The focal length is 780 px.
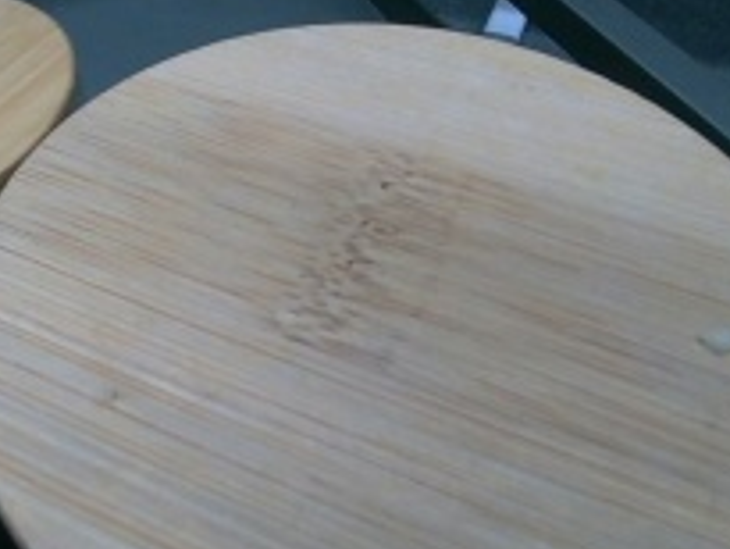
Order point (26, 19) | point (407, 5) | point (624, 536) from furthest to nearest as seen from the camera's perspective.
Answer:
point (407, 5) → point (26, 19) → point (624, 536)

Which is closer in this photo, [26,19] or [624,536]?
[624,536]

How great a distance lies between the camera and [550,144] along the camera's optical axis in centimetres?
9.0

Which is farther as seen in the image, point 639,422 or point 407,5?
point 407,5

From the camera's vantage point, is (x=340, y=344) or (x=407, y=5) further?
(x=407, y=5)

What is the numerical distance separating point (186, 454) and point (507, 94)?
5.7 cm

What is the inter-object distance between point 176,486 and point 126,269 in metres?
0.023

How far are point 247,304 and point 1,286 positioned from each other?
24 millimetres

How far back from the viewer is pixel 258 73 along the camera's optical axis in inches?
3.68

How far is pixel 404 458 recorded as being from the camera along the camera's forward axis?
0.066 metres

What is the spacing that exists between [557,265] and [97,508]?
0.049 metres

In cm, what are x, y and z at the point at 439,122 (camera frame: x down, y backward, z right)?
(-1.8, -9.1, 0.8)

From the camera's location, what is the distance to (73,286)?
2.89 inches

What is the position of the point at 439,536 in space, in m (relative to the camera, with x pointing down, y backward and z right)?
(0.020, -0.062, 0.006)

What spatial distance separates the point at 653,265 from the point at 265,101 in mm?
46

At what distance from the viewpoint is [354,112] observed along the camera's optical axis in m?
0.091

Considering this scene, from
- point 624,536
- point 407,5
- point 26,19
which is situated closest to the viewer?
point 624,536

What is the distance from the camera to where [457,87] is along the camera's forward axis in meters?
0.095

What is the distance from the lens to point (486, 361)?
7.2cm

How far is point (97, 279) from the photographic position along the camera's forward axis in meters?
0.074

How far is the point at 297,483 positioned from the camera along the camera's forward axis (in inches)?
2.50

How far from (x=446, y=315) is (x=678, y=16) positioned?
1.681 metres

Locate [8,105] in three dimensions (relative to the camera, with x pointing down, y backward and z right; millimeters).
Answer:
(-27, -117, -57)
